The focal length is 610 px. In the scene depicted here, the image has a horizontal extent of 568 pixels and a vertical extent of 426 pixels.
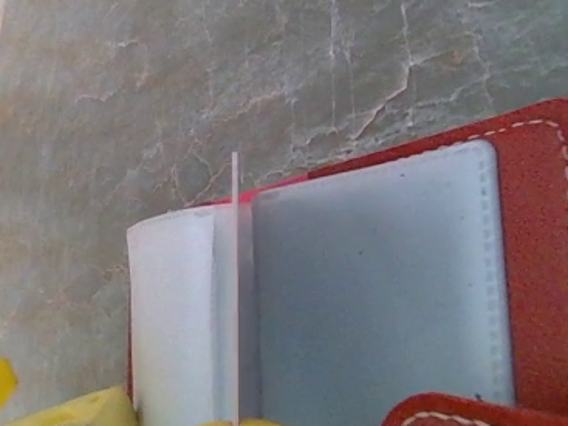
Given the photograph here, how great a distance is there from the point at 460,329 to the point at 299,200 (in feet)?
0.138

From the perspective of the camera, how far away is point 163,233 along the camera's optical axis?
14.7 cm

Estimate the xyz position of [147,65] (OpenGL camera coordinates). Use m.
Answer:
(-0.053, 0.057, -0.232)

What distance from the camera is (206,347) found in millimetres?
133

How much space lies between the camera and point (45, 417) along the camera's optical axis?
0.157 m

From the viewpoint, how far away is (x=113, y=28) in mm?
272

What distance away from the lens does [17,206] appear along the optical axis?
40.4 cm

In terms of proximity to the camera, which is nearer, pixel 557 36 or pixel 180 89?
pixel 557 36

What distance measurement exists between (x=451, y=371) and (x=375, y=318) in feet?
0.054

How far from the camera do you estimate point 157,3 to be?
0.231 m

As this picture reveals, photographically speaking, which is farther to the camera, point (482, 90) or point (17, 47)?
point (17, 47)

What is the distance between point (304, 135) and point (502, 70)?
5.2cm

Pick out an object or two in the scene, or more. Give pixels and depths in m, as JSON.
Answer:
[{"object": "open card holder", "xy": [556, 257], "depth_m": 0.079}]

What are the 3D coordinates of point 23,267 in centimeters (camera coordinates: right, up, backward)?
(-16.5, -3.4, -37.1)

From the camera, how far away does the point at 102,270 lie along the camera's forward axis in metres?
0.249

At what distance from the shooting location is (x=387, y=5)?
0.126 m

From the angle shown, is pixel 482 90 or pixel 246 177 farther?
pixel 246 177

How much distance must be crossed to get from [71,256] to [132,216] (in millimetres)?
78
